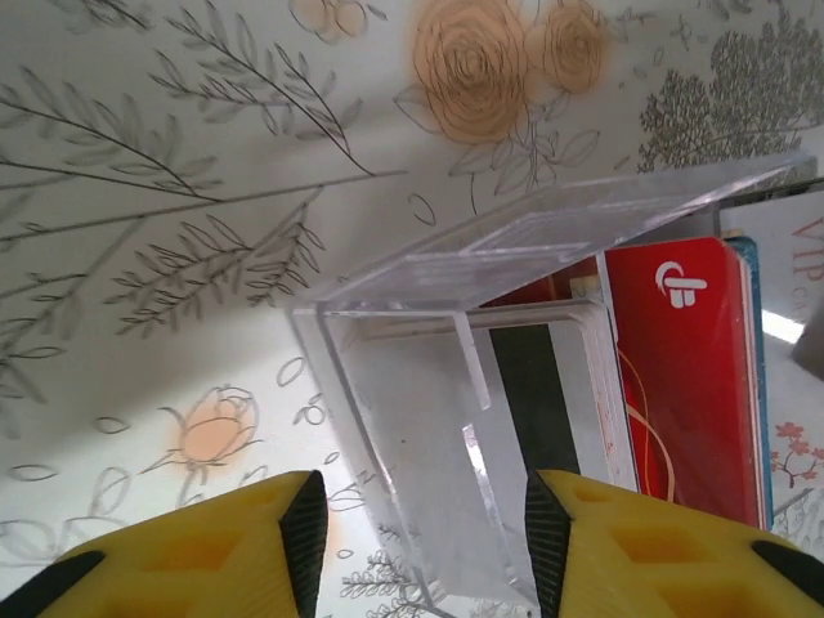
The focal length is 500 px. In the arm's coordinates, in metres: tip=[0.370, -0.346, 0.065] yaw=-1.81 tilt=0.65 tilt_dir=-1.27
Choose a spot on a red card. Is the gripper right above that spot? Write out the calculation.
Red card: pixel (676, 374)
Going straight down, the gripper lands at: (328, 422)
Gap right in the image ≈ 0.063 m
Gap up in the image ≈ 0.015 m
Image right, in the arm's axes = (cos(yaw), sin(yaw)) = (cos(-1.81), sin(-1.81)) = (-0.237, -0.972)
Image up, in the arm's axes = (-sin(yaw), cos(yaw)) = (0.972, -0.237)
Move = gap right × image right + gap up × image up = 0.063 × (-0.237, -0.972) + 0.015 × (0.972, -0.237) = (0.000, -0.065) m
Target = tip + move = (0.370, -0.346) + (0.000, -0.065) = (0.370, -0.411) m
Distance to move = √(0.000² + (-0.065)²) = 0.065 m
Lined up (within 0.02 m)? 0.065 ≥ 0.02, so no
